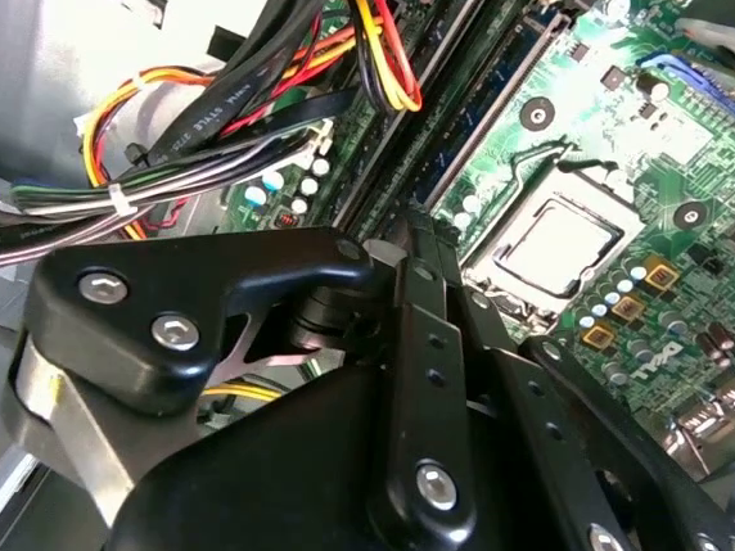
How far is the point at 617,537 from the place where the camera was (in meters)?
0.066

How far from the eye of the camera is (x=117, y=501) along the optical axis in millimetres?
62

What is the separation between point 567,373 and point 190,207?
157 millimetres

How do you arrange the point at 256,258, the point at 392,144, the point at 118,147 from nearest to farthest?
the point at 256,258 → the point at 392,144 → the point at 118,147

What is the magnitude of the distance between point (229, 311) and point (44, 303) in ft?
0.089

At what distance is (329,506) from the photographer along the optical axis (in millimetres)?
63

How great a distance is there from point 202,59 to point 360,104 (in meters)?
0.054

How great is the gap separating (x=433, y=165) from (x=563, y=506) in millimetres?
123

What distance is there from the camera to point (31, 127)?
0.674 feet

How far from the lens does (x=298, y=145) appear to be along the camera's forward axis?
0.151 m

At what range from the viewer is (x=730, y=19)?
11.1 centimetres

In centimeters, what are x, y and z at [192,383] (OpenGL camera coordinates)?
(-2.4, -1.5, -6.9)

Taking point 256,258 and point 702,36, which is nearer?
point 256,258

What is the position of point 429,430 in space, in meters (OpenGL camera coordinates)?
(0.009, -0.022, -0.071)

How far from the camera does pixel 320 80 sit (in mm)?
147

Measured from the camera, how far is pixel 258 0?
0.120 metres

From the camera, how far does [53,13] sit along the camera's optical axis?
0.598 feet

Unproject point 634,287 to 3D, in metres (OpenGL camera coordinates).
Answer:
(0.110, -0.005, -0.207)

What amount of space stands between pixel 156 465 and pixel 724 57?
6.34 inches

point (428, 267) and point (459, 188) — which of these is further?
point (459, 188)

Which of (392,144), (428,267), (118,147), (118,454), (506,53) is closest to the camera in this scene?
(118,454)

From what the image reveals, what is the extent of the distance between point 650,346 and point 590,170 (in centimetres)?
9.7

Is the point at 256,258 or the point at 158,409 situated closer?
the point at 158,409
